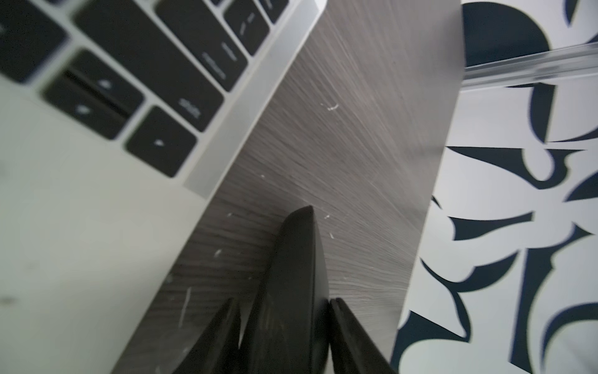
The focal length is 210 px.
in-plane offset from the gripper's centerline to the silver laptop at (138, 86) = 4.7 centimetres to the left, 8.5 centimetres up
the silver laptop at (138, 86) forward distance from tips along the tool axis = 0.7 centimetres
